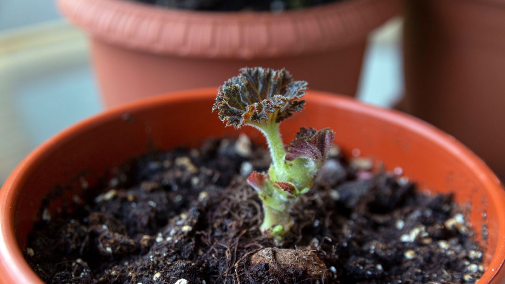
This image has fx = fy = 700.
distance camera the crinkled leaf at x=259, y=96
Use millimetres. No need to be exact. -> About 170 mm.
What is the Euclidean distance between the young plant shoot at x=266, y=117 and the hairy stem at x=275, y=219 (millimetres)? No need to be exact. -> Somewhere around 31 mm.
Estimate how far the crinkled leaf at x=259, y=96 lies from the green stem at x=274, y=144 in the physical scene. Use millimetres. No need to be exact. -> Best guess: 12 mm.
